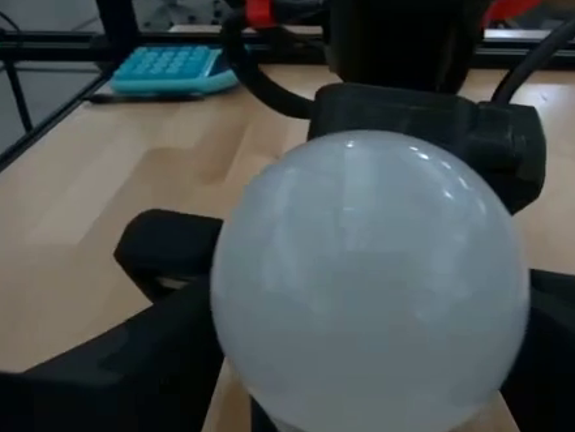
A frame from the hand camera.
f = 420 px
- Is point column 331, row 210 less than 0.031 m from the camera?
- no
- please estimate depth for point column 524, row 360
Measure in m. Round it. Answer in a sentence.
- The depth of point column 524, row 360 is 0.08 m.
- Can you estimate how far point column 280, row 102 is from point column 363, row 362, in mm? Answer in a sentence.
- The distance from point column 363, row 362 to point column 280, row 102 is 164 mm.
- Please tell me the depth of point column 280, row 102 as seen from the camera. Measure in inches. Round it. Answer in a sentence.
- Point column 280, row 102 sits 8 in from the camera.
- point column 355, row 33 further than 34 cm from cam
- no
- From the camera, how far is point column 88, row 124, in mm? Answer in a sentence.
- Relative to the camera, point column 88, row 124 sits at a depth of 460 mm.
